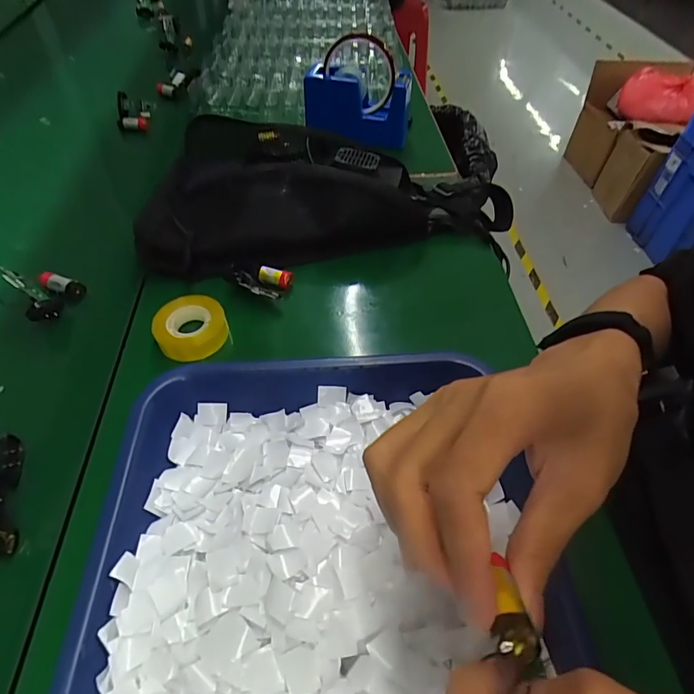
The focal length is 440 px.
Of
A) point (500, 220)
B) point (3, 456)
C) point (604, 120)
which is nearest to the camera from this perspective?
point (3, 456)

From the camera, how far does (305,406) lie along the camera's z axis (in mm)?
321

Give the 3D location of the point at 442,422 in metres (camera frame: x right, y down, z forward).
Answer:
(0.039, 0.031, 0.180)

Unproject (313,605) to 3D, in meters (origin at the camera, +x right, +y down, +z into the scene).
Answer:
(-0.017, 0.130, 0.223)

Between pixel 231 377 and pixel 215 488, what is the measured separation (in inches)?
3.04

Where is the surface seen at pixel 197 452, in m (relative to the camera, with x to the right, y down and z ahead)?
(-0.101, 0.071, 0.299)

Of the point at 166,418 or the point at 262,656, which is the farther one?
the point at 166,418

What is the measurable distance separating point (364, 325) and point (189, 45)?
0.714m

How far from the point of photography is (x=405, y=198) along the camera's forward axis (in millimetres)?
444

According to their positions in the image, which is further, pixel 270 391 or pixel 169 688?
pixel 270 391

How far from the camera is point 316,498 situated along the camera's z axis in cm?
26.0

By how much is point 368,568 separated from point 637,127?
2145mm

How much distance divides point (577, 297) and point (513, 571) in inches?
73.31

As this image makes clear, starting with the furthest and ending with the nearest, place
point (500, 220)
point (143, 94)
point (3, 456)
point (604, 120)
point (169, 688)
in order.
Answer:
point (604, 120), point (143, 94), point (500, 220), point (3, 456), point (169, 688)

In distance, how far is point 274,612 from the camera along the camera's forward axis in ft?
0.724

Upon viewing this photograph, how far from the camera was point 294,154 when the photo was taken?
1.763ft

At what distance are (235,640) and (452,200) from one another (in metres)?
0.439

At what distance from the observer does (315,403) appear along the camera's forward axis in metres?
0.321

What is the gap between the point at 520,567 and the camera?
0.554ft

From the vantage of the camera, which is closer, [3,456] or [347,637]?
[347,637]

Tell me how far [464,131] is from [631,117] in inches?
48.58

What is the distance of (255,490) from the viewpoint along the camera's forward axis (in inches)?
10.72

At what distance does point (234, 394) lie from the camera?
31.8cm
